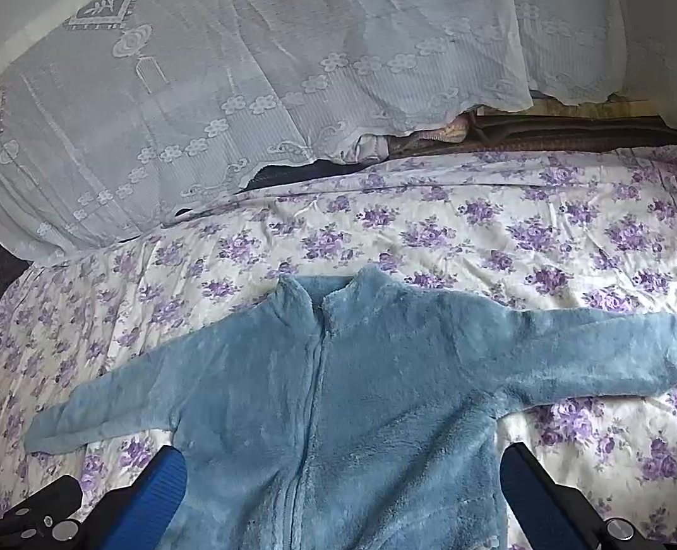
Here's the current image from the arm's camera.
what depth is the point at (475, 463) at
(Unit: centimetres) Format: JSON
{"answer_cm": 28.0}
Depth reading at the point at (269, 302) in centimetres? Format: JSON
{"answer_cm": 49.8}
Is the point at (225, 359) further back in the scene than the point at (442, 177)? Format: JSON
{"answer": false}
